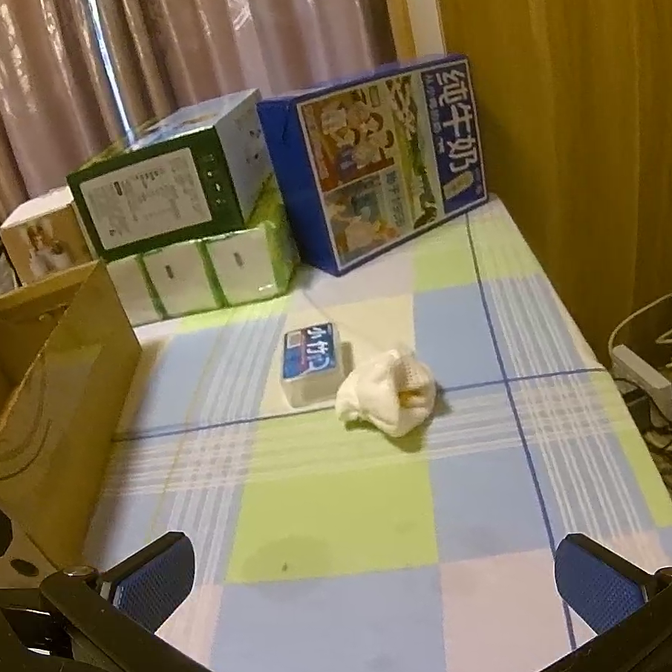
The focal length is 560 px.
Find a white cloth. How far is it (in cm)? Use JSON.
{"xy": [390, 391], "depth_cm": 41.5}
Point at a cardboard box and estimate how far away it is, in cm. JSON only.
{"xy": [378, 157], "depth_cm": 62.4}
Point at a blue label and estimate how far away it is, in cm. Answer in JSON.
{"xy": [448, 83], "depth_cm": 63.3}
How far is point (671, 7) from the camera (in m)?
0.602
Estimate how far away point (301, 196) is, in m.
0.623
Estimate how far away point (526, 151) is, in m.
0.767
